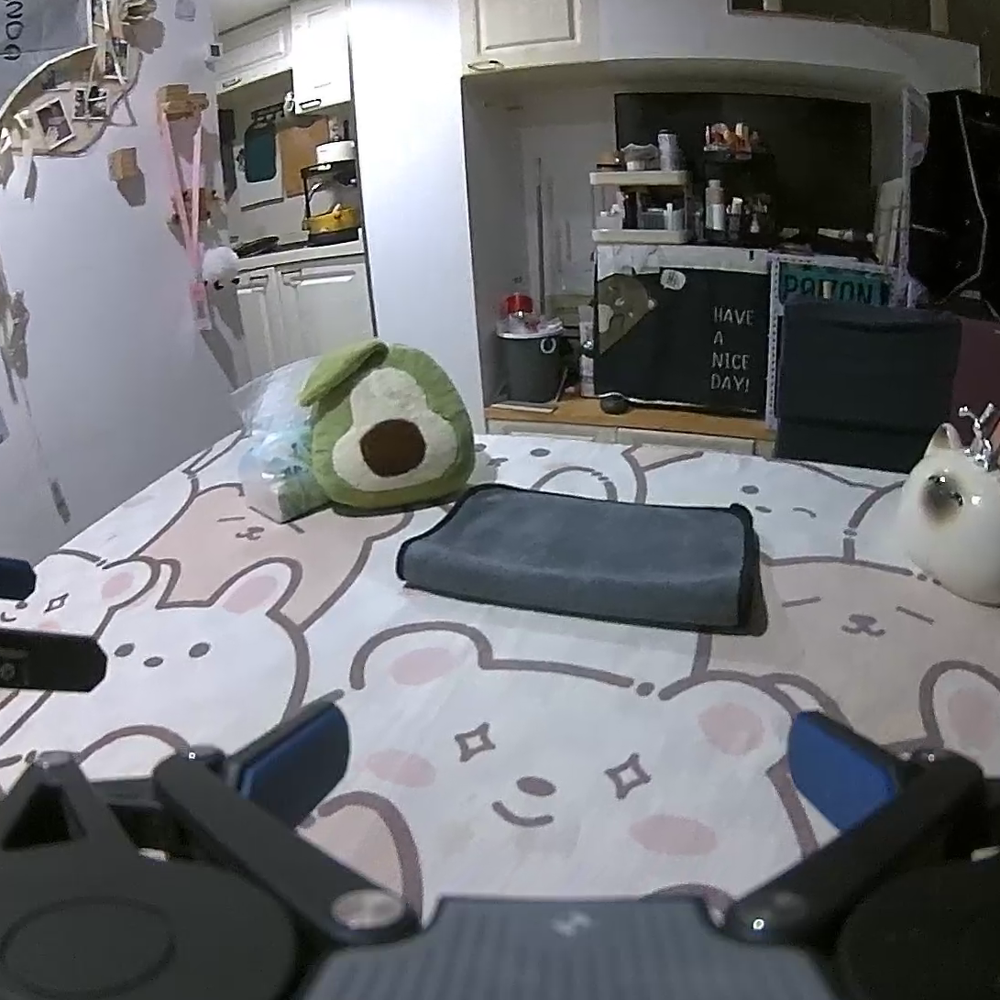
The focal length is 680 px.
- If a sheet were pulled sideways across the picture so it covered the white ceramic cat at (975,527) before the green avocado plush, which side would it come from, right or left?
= right
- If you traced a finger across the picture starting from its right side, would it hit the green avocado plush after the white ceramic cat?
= yes
